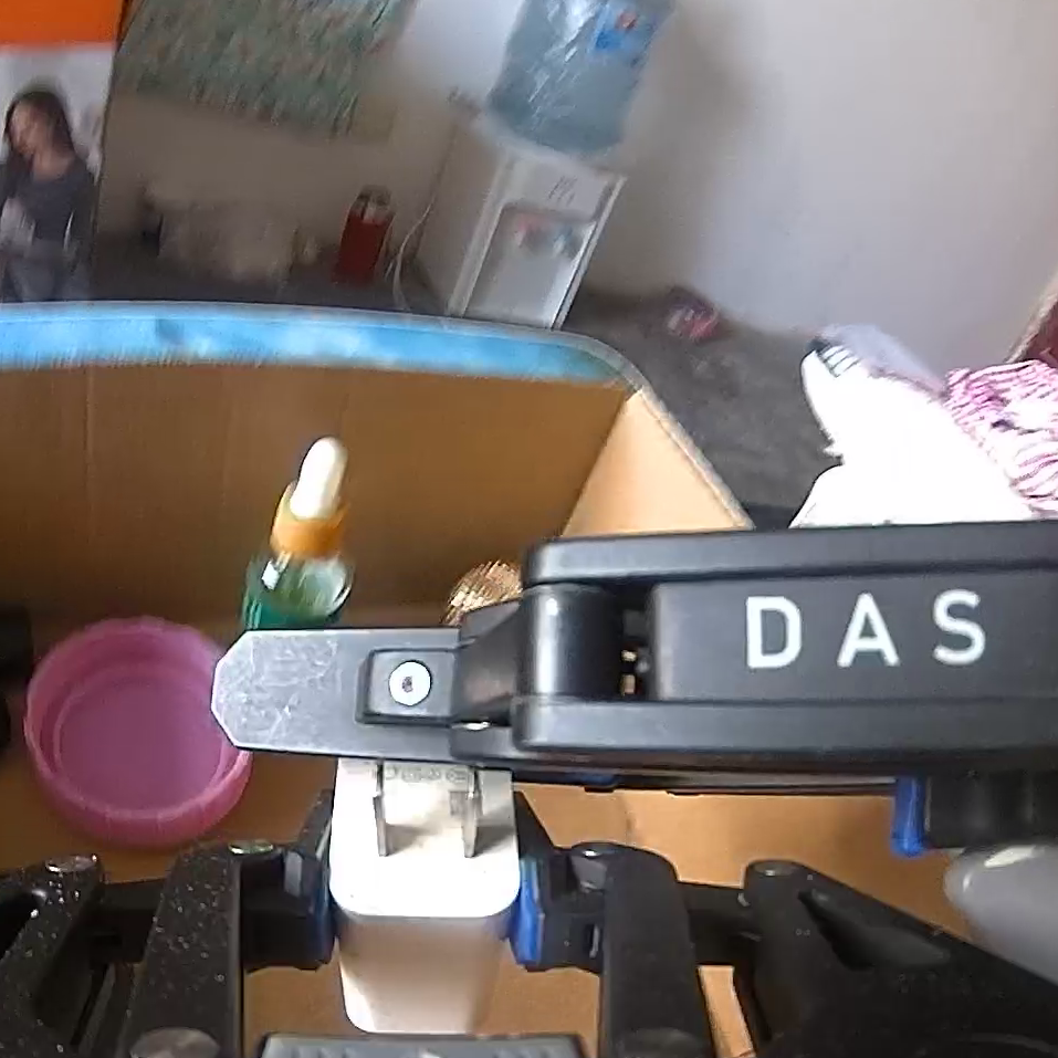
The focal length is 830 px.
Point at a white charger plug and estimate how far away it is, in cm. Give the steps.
Location: (419, 925)
Endpoints: (331, 895), (514, 902)
Size in the image = sqrt((514 - 331)**2 + (902 - 895)**2) = 183 px
Actual size ~ 2.5 cm
Depth = focal length * actual size / size in the image = 830 * 2.5 / 183 = 11.3 cm
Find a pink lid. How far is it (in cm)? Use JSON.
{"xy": [132, 737], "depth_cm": 25.4}
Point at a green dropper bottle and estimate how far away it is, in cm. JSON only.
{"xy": [303, 572], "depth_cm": 25.0}
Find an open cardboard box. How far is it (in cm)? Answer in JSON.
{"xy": [82, 483], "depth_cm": 24.1}
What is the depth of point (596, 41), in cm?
116.8
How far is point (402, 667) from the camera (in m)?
0.10
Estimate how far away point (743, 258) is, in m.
1.86
